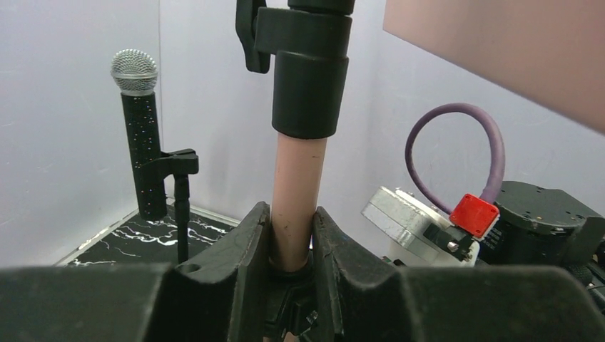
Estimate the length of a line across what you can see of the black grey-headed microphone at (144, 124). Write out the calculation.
Physical span ≈ 23.0 cm
Endpoints: (129, 49), (164, 216)
Apparent span = √((164 − 129)² + (216 − 49)²) = 171 px
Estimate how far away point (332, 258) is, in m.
0.084
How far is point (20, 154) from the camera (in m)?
0.430
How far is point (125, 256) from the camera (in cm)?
54.7
